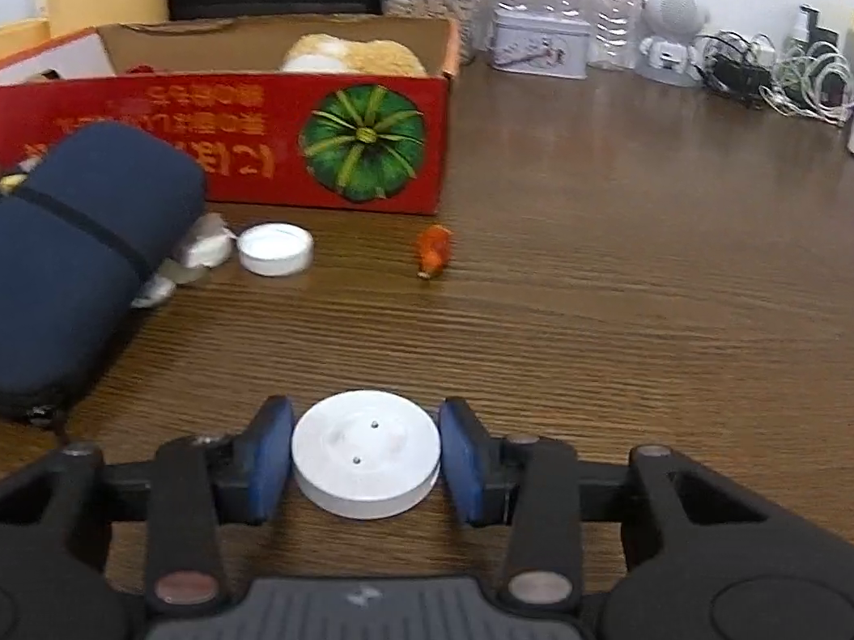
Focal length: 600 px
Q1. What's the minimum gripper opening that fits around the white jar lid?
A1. 1.3 inches.

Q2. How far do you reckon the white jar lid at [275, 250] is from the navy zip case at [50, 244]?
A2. 3.7 inches.

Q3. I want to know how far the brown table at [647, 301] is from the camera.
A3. 9.2 inches.

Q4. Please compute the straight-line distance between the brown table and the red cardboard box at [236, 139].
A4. 8.0 inches.

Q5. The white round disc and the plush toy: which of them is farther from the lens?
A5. The plush toy.

